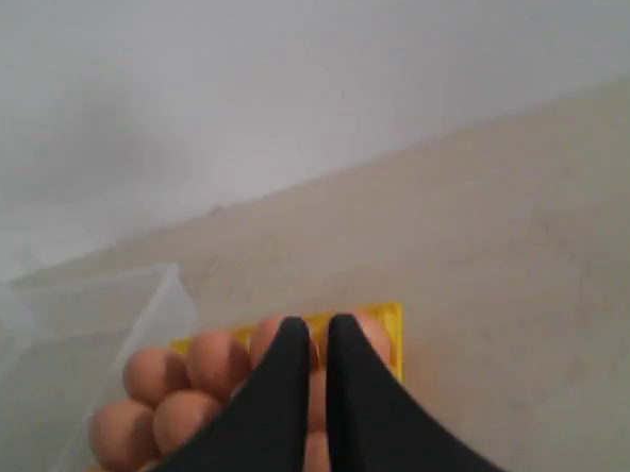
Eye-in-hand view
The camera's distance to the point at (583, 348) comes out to 330 mm.
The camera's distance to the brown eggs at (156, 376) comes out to 357 mm.
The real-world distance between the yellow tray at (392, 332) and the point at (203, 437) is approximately 282 mm.
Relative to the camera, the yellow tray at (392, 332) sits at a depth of 345 mm.
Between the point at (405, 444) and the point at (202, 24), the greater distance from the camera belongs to the point at (202, 24).
